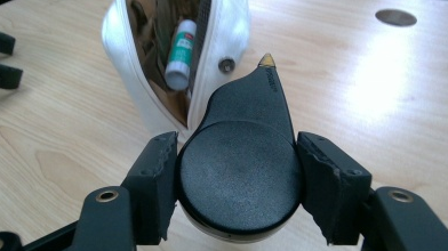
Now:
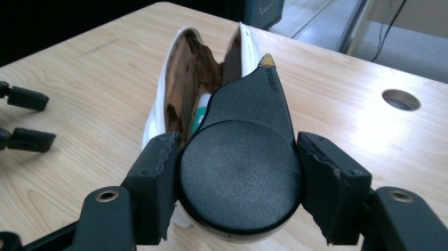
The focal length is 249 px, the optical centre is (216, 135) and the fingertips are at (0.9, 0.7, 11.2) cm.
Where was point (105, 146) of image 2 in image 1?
[80, 81]
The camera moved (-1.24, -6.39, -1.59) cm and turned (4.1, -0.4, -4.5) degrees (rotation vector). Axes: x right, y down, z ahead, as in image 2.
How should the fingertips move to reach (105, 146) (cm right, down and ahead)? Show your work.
Same point in image 1: (80, 81)
Lens distortion: small
Corrected for the turn = (80, 81) rotated by (-4.1, 0.4, 4.5) degrees = (88, 89)
Disparity in y = 89 - 146 = -57 px
Pixels from centre = 89 - 135 = -46 px
Depth = (focal length * move down - pixels from centre * move ahead) / disparity = (249 * (-6.39) - (-46) * (-1.59)) / (-57) = (-1591.11 - 73.14) / (-57) = -1664.25 / (-57) = 29.2 cm
Right of the camera = (x - centre x) * depth / focal length = (105 - 216) * 29.2 / 249 = -13.0 cm
Down from the camera = (y - centre y) * depth / focal length = (146 - 135) * 29.2 / 249 = 1.3 cm
From the fingertips = (right, down, depth) - fingertips = (-13.0, 1.3, 29.2) - (0.9, 0.7, 11.2) = (-13.9, 0.6, 18.0) cm
Between the fingers? no
